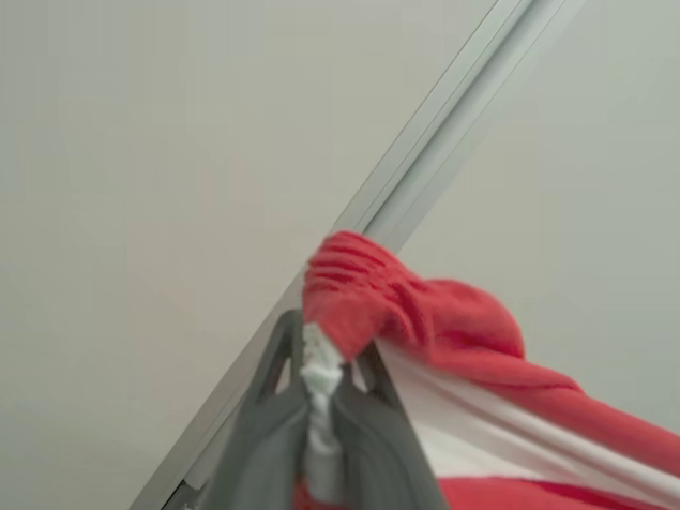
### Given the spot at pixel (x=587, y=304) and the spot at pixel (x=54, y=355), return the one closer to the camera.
spot at pixel (x=54, y=355)

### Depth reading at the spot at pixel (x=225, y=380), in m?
0.423

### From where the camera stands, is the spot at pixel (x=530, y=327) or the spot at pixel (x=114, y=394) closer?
spot at pixel (x=114, y=394)

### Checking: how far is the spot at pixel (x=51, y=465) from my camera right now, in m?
0.384

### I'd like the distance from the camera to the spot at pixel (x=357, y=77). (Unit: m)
0.408

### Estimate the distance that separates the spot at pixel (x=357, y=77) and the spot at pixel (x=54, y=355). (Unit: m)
0.304

